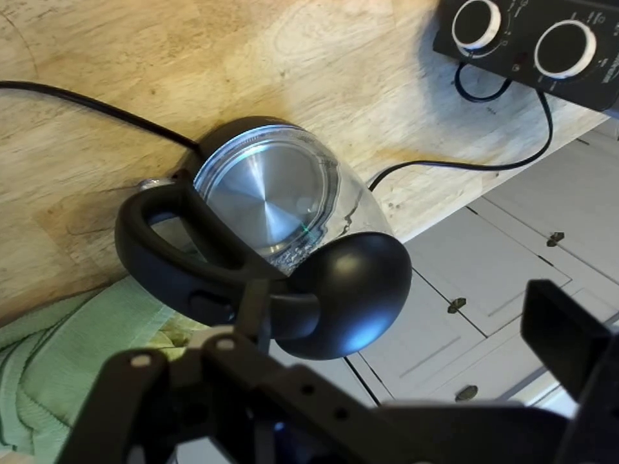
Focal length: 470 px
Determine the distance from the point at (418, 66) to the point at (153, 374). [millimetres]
487 mm.

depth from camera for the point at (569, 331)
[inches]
5.2 in.

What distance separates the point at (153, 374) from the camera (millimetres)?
102 mm.

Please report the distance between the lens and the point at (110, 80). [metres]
0.379 m.

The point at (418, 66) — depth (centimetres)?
51.5 cm.

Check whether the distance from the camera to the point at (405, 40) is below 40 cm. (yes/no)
No.

